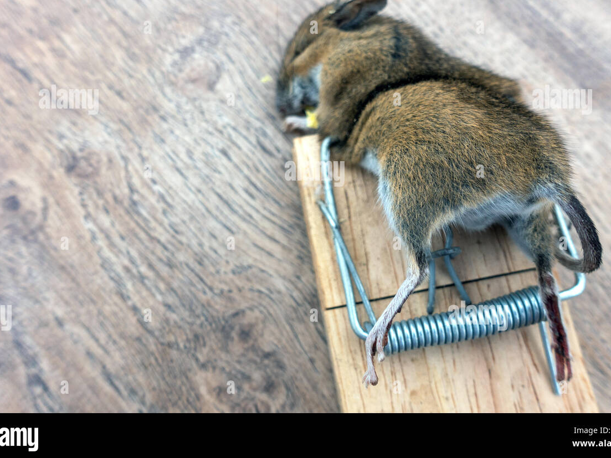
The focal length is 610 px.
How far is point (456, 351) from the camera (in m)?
0.116
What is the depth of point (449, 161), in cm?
10.3
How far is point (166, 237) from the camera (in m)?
0.135
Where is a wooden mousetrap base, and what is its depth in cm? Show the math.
Pixel: (427, 366)
Endpoints: (293, 153), (596, 410)
Apparent span = √((596 − 293)² + (410 − 153)²) = 397 px
Actual span ≈ 7.6 cm
Depth = focal length × actual span ÷ apparent span = 610 × 7.6 ÷ 397 = 11.7 cm
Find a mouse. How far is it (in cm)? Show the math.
Pixel: (434, 147)
Endpoints: (307, 17), (569, 377)
Apparent span = √((569 − 307)² + (377 − 17)²) = 445 px
Actual span ≈ 8.0 cm
Depth = focal length × actual span ÷ apparent span = 610 × 8.0 ÷ 445 = 11.0 cm
